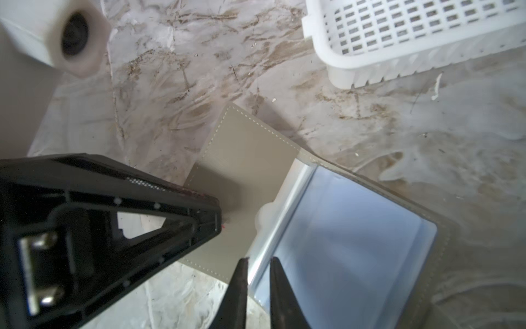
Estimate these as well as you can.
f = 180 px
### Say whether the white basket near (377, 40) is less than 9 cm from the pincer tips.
No

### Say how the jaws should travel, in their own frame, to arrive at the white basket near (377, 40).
8.6 cm right, 10.3 cm up, 9.7 cm forward

